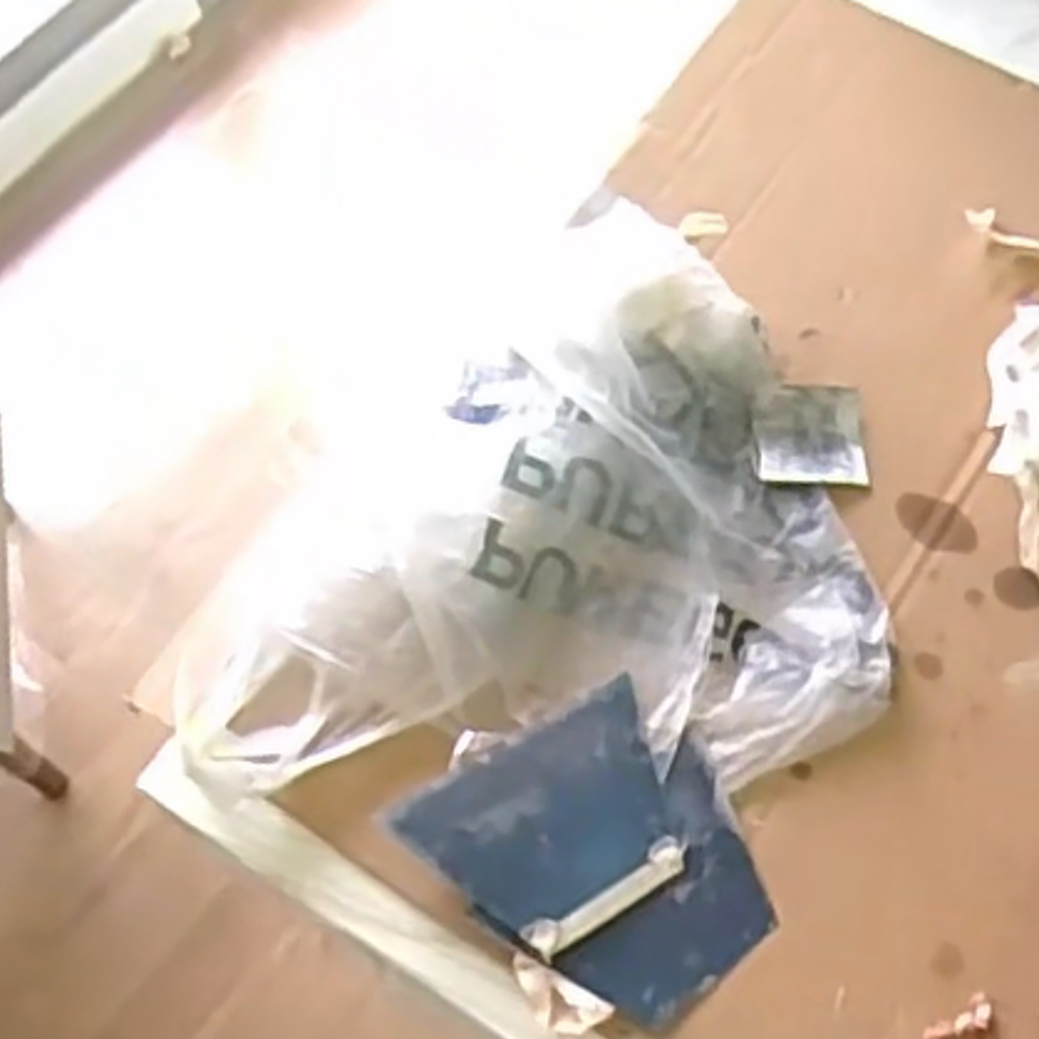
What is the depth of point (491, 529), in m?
0.707
